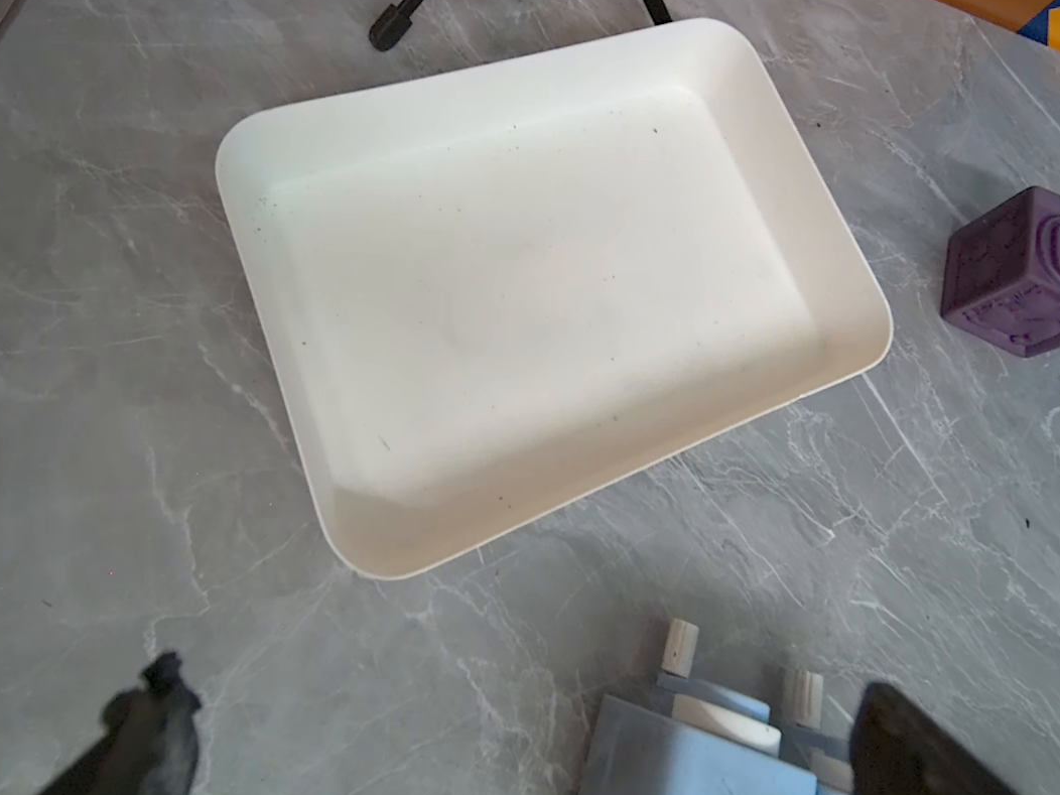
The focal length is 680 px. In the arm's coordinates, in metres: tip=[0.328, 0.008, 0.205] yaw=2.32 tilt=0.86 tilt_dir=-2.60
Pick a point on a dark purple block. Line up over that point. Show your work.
Dark purple block: pixel (1031, 283)
Where the gripper would land: (423, 654)
Offset right in the image ~ 0.286 m
Offset up in the image ~ 0.155 m
Image right, in the arm's axes = (cos(yaw), sin(yaw)) = (cos(2.32), sin(2.32)) = (-0.681, 0.732)
Image up, in the arm's axes = (-sin(yaw), cos(yaw)) = (-0.732, -0.681)
Move = offset right * image right + offset up * image up = 0.286 * (-0.681, 0.732) + 0.155 * (-0.732, -0.681) = (-0.308, 0.104) m
New position = tip + move = (0.328, 0.008) + (-0.308, 0.104) = (0.020, 0.112) m
Distance to move = sqrt((-0.308)**2 + 0.104**2) = 0.325 m
Lined up before the move (within 0.02 m)? 0.325 >= 0.02, so no
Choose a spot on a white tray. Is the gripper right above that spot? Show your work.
White tray: pixel (554, 266)
Where the gripper would land: (423, 654)
Offset right in the image ~ 0.056 m
Offset up in the image ~ 0.164 m
Image right, in the arm's axes = (cos(yaw), sin(yaw)) = (cos(2.32), sin(2.32)) = (-0.681, 0.732)
Image up, in the arm's axes = (-sin(yaw), cos(yaw)) = (-0.732, -0.681)
Move = offset right * image right + offset up * image up = 0.056 * (-0.681, 0.732) + 0.164 * (-0.732, -0.681) = (-0.158, -0.071) m
New position = tip + move = (0.328, 0.008) + (-0.158, -0.071) = (0.170, -0.063) m
Distance to move = sqrt((-0.158)**2 + (-0.071)**2) = 0.173 m
Lined up (within 0.02 m)? 0.173 >= 0.02, so no
